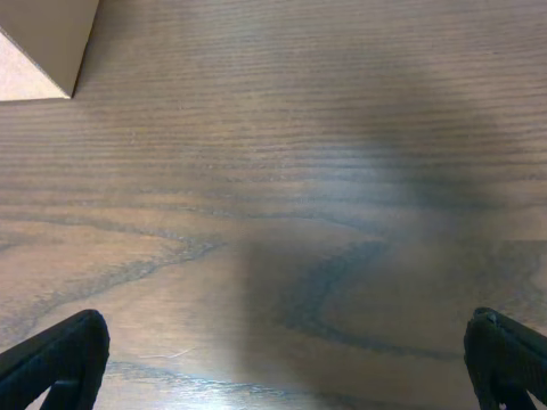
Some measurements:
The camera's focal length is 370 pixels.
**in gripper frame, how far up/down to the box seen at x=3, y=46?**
67 mm up

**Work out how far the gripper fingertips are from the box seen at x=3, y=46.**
207 mm

